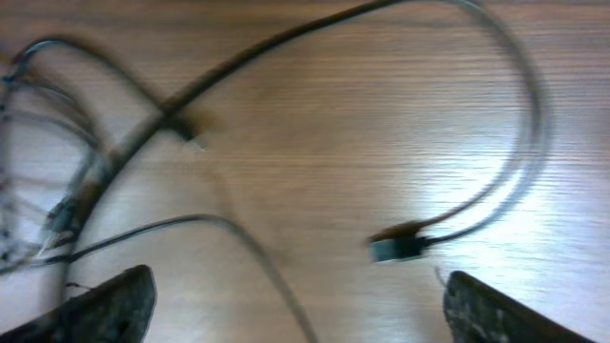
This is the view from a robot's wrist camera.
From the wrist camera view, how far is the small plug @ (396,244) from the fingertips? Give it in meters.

0.106 m.

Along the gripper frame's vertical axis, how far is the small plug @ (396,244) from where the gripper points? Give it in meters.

0.045 m down.

